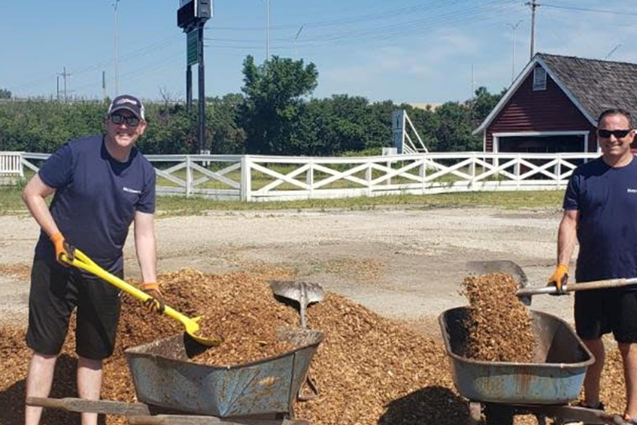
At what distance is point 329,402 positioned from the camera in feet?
19.4

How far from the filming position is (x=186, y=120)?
164 ft

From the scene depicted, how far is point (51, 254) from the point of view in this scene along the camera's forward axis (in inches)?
195

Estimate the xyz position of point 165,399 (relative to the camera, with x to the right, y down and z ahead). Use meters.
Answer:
(-0.73, 0.89, 4.51)

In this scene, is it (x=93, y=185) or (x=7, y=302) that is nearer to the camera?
(x=93, y=185)

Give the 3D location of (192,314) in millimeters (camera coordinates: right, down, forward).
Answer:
(-713, 577, 5389)

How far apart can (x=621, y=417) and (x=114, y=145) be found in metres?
3.19

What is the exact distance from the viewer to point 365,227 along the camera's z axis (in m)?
18.0

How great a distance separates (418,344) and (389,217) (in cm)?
1360

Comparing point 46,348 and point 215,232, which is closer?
point 46,348

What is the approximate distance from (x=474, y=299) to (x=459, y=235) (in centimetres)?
1150

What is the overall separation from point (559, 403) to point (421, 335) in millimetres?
3107

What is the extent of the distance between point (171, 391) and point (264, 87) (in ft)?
165

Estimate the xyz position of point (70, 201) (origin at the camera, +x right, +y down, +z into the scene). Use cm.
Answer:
(-129, -6, 499)

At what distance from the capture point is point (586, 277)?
5500 millimetres

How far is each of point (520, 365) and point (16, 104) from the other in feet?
235

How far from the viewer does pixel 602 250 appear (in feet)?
17.7

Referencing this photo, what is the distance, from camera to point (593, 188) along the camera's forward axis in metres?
5.43

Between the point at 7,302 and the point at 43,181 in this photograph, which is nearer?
the point at 43,181

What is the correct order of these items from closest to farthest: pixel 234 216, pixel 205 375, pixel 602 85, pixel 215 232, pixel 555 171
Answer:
pixel 205 375 → pixel 215 232 → pixel 234 216 → pixel 555 171 → pixel 602 85

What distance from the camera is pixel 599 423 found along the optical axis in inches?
188

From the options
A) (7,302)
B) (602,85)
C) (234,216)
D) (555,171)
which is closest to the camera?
(7,302)

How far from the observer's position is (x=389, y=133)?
5775cm
